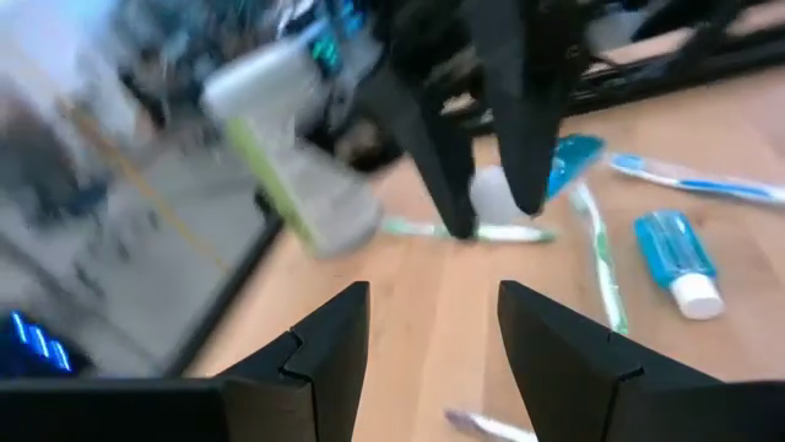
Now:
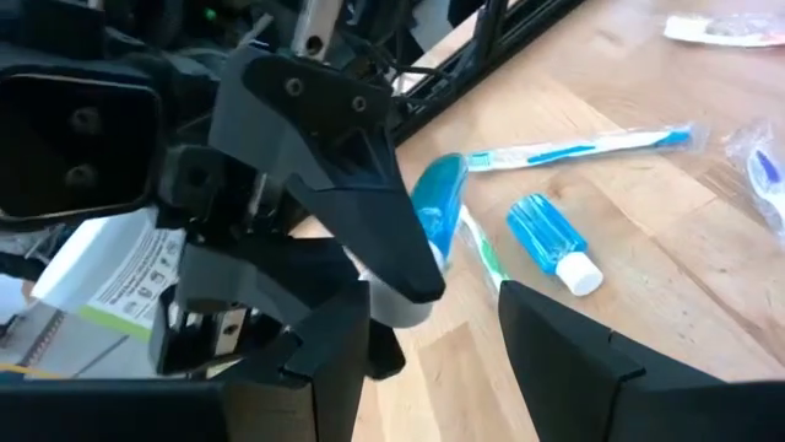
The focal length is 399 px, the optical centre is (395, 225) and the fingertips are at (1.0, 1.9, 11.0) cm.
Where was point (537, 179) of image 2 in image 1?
[684, 202]
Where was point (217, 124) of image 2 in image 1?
out of view
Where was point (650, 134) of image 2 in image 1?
out of view
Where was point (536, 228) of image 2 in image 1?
[665, 240]
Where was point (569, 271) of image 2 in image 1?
[686, 290]
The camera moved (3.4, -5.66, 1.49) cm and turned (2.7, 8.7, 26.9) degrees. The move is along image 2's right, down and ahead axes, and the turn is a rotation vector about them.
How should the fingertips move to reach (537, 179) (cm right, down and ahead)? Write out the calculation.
Match in image 1: (684, 202)
Lens distortion: small
With the camera's turn undone = (684, 202) rotated by (-2.7, -8.7, -26.9) degrees = (568, 118)
Disparity in y = 118 - 179 = -61 px
Pixels from centre = 118 - 225 = -107 px
Depth = (focal length * move down - pixels from centre * move ahead) / disparity = (399 * (-5.66) - (-107) * 1.49) / (-61) = (-2258.34 - (-159.43)) / (-61) = -2098.91 / (-61) = 34.4 cm
Right of the camera = (x - centre x) * depth / focal length = (537 - 395) * 34.4 / 399 = 12.2 cm
Down from the camera = (y - centre y) * depth / focal length = (179 - 225) * 34.4 / 399 = -4.0 cm
From the fingertips = (right, down, depth) - fingertips = (12.2, -4.0, 34.4) - (1.0, 1.9, 11.0) = (11.2, -5.9, 23.4) cm
Would the fingertips close on that exact spot? no
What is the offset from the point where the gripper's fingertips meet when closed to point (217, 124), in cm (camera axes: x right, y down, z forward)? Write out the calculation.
Match in image 1: out of view, so can't triangulate
Estimated depth ~ 10.8 cm
Right of the camera = (x - centre x) * depth / focal length = (217 - 395) * 10.8 / 399 = -4.8 cm
Down from the camera = (y - centre y) * depth / focal length = (124 - 225) * 10.8 / 399 = -2.7 cm
From the fingertips = (right, down, depth) - fingertips = (-4.8, -2.7, 10.8) - (1.0, 1.9, 11.0) = (-5.8, -4.6, -0.2) cm
Would the fingertips close on that exact spot? no
